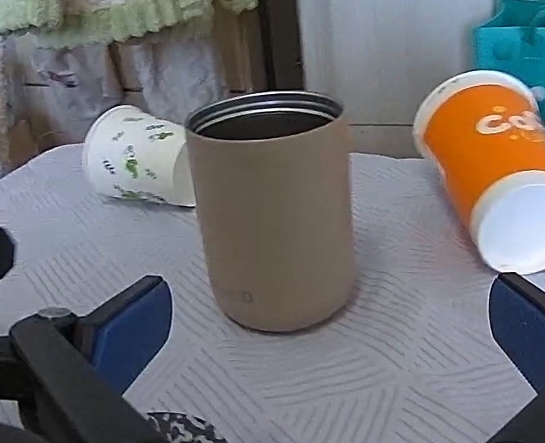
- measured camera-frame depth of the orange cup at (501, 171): 0.306 meters
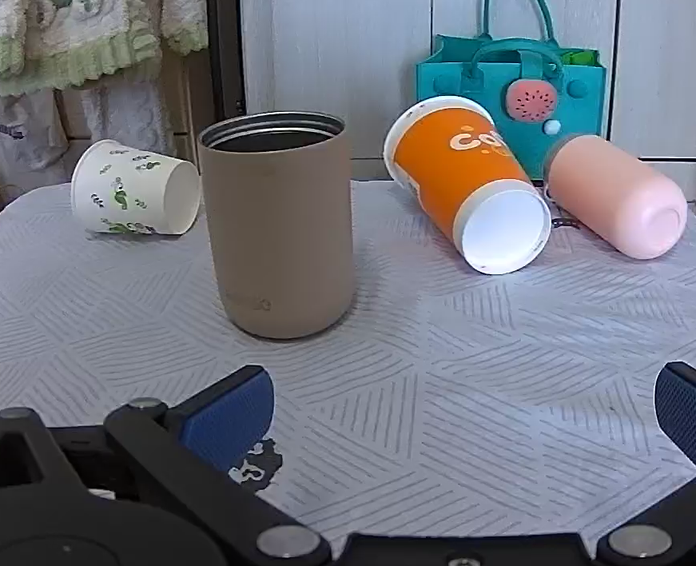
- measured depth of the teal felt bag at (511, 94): 0.823 meters
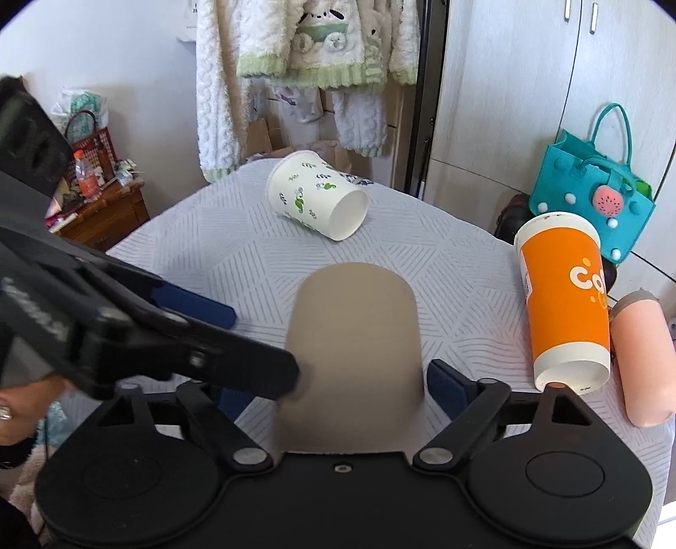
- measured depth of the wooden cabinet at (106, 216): 0.764 meters
